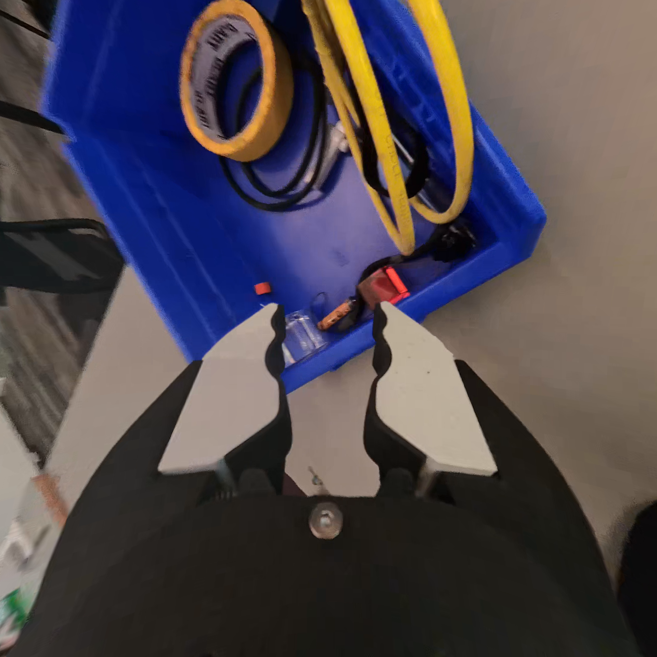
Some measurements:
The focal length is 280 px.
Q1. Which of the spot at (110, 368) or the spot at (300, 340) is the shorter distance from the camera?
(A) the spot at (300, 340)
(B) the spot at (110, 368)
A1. A

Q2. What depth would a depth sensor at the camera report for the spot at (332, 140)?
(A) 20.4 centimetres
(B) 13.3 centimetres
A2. A

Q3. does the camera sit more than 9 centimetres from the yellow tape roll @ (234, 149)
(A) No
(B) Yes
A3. B

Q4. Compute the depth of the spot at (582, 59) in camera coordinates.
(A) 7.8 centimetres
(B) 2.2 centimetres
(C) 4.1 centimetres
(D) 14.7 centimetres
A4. D

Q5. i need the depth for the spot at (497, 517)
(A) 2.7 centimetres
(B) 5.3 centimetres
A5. B

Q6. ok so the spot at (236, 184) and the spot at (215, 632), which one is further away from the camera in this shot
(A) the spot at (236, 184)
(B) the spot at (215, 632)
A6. A

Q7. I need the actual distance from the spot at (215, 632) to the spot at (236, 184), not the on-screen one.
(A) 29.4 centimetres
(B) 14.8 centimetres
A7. A

